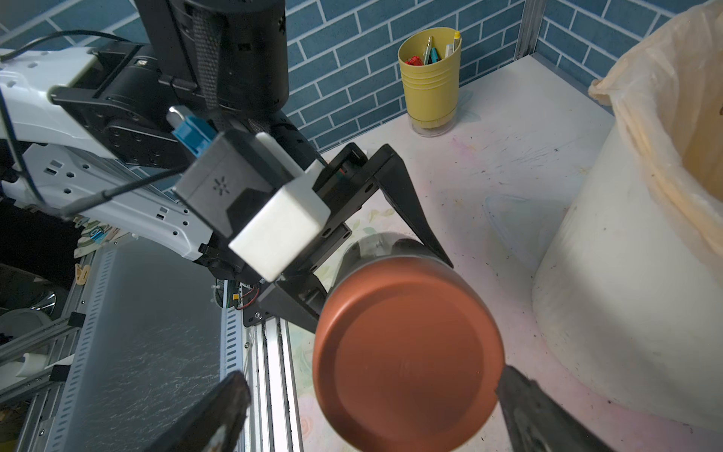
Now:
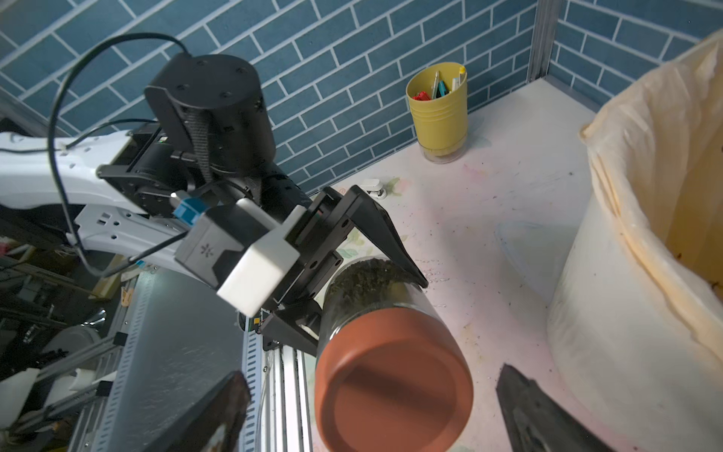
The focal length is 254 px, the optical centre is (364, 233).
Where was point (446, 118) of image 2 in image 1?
[438, 86]
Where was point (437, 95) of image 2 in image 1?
[429, 62]
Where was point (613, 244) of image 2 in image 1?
[638, 190]
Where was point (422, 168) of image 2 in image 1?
[410, 140]
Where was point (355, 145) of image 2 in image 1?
[340, 114]
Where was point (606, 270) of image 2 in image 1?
[622, 221]
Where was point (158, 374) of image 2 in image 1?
[125, 355]
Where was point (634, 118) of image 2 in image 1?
[660, 62]
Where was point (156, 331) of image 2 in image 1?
[120, 310]
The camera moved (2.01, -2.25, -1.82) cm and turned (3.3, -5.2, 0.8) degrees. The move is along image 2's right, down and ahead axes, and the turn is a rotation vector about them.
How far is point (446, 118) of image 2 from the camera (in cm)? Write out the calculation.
Same point in image 1: (438, 86)
Lens distortion: small, but non-square pixels can throw off triangulation
Depth by eye ≈ 51.2 cm
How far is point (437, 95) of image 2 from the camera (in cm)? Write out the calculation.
Same point in image 1: (429, 62)
Lens distortion: small, but non-square pixels can throw off triangulation
Depth by eye ≈ 56.3 cm
